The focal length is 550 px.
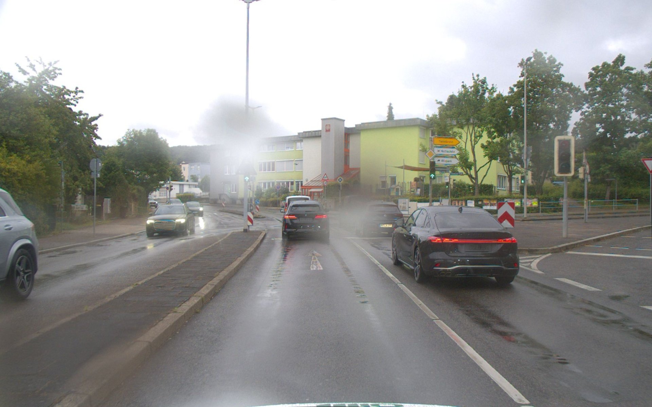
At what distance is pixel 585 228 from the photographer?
23.6 m

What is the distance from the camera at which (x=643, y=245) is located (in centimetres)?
1754

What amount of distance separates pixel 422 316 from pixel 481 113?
47.9 metres

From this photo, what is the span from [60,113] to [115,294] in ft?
115

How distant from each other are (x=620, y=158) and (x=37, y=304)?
2034 inches

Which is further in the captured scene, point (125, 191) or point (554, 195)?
point (554, 195)

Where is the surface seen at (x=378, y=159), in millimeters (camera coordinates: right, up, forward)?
(6339, 5262, 74144)

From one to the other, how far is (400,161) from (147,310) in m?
66.9

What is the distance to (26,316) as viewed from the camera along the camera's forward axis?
7.09 metres

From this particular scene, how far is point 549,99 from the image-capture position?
5484 centimetres

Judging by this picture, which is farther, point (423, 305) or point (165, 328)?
point (423, 305)

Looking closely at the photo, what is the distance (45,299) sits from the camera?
8.23 m

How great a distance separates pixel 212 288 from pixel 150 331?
3.05 metres

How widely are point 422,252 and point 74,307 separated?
602 centimetres

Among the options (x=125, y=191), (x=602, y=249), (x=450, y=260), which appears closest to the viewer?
(x=450, y=260)

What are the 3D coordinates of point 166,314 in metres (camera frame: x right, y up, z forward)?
(-1.98, -1.31, 6.59)

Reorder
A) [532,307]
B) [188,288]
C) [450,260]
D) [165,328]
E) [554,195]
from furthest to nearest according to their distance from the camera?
[554,195], [450,260], [188,288], [532,307], [165,328]

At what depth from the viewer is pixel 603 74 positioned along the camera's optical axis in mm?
51751

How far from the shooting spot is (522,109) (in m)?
52.2

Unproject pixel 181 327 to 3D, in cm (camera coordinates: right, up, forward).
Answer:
(-174, -141, 638)

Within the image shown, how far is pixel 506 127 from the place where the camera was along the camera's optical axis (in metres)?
57.7

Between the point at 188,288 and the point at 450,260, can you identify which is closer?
the point at 188,288

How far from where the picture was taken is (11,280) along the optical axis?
27.0 ft
